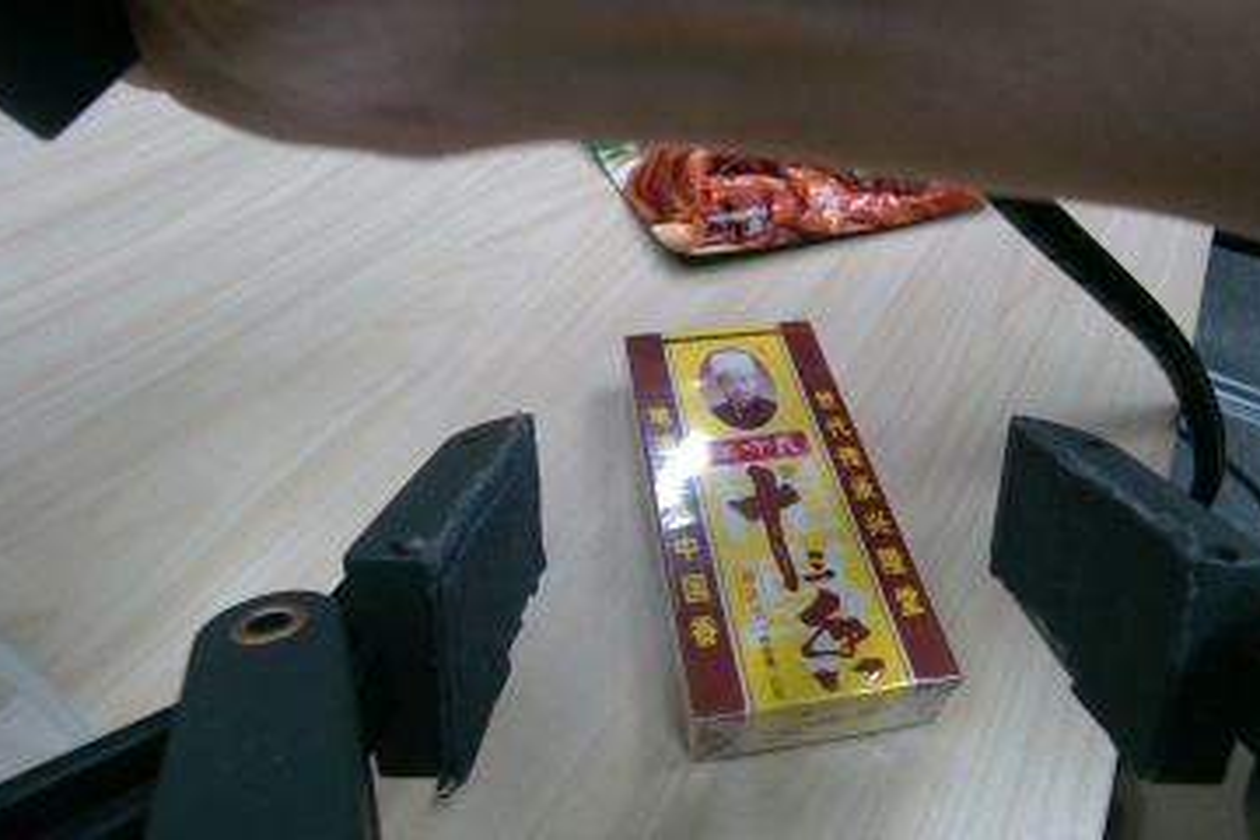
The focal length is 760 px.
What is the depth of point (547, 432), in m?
0.233
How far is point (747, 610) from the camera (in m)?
0.169
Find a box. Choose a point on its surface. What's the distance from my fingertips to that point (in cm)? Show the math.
Where the fingertips would meet: pixel (772, 463), depth ≈ 11.2 cm
Box: pixel (813, 649), depth ≈ 16.3 cm
Forward = object depth − fingertip depth = 16.3 − 11.2 = 5.1 cm
Right of the fingertips ≈ 1.4 cm
Down from the fingertips ≈ 4.3 cm
Distance = √(forward² + right² + down²) = √(5.1² + 1.4² + 4.3²) = 6.8 cm
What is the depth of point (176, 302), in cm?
26.4
